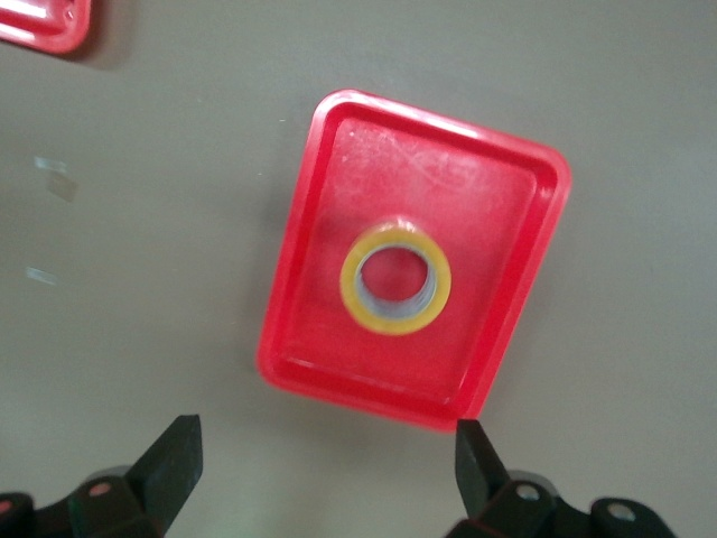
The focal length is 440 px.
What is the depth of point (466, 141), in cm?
43.0
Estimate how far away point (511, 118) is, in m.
0.44
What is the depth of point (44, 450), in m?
0.56
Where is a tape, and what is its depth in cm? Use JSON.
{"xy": [384, 316], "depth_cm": 46.2}
